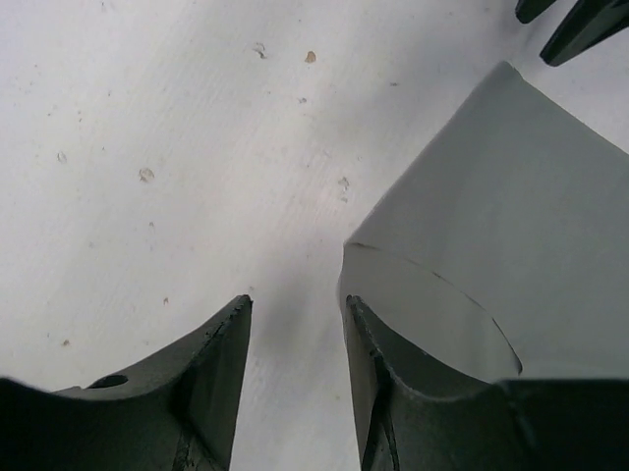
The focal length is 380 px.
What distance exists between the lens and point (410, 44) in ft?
0.68

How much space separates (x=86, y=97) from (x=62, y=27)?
4.1cm

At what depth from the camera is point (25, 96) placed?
204 mm

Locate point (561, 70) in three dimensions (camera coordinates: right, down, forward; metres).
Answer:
(0.131, -0.092, 0.206)

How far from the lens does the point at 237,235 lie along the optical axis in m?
0.20

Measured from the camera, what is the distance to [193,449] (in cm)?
7.5

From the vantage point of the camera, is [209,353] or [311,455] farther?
[311,455]

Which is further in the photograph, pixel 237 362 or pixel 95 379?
pixel 95 379

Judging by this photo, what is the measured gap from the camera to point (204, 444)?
8.3 cm

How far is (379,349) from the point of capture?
0.300 feet

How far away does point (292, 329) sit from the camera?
201 mm

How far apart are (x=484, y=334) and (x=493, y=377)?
0.02 m

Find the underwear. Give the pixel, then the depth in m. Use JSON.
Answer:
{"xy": [510, 235], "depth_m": 0.203}

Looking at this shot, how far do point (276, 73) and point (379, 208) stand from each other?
0.09 m

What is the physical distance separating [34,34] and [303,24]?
0.14m

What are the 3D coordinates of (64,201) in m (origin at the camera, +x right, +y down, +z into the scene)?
(-0.137, -0.020, 0.202)

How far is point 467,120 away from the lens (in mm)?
205
